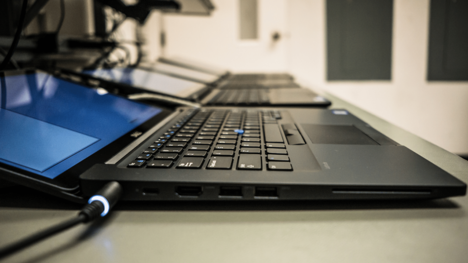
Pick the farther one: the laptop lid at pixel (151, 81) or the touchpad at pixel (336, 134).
the laptop lid
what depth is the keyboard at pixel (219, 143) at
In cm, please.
28.3 cm
